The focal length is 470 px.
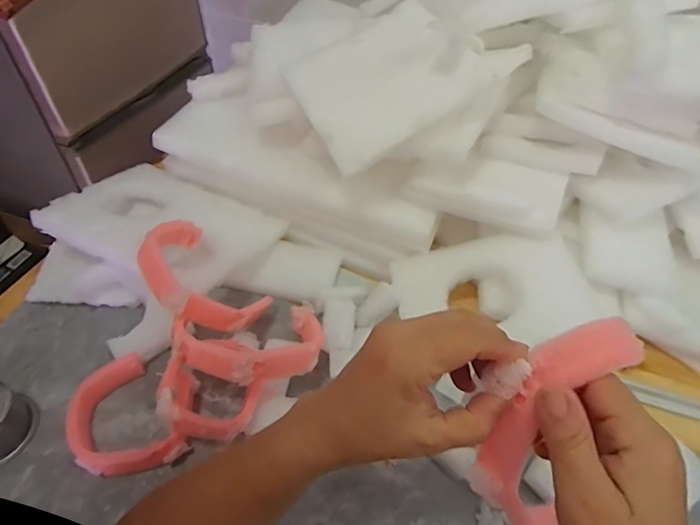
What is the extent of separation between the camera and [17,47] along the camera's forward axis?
67.7 cm

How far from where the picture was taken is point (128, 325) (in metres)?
0.533

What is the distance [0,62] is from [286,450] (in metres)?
1.077

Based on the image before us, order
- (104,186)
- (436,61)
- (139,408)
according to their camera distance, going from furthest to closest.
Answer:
(104,186) → (436,61) → (139,408)

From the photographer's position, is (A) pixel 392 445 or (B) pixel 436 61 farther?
(B) pixel 436 61

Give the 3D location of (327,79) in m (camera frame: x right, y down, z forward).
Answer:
(-0.028, -0.218, 0.559)

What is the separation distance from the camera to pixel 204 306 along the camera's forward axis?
1.519ft

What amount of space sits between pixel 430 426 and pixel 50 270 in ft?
1.775

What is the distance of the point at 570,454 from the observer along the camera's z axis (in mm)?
217

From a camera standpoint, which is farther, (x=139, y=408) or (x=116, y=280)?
(x=116, y=280)

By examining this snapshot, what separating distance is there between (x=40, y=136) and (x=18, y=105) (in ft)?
0.269

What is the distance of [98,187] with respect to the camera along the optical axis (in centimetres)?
59.9

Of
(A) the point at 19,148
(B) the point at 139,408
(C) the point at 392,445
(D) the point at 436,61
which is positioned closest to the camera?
(C) the point at 392,445

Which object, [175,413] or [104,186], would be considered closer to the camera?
[175,413]

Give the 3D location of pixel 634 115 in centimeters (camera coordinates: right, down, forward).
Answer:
(29.4, -15.3, 51.1)

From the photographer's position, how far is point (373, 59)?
1.861 ft

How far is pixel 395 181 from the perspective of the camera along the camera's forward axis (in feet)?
1.931

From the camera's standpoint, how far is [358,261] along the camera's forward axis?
60.4 cm

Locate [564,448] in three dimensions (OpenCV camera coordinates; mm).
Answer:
(96, 83, 218)

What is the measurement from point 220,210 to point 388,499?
40.5 centimetres

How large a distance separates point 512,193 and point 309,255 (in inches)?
10.07

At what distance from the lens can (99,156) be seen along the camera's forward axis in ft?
2.979

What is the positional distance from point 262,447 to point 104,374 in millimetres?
265
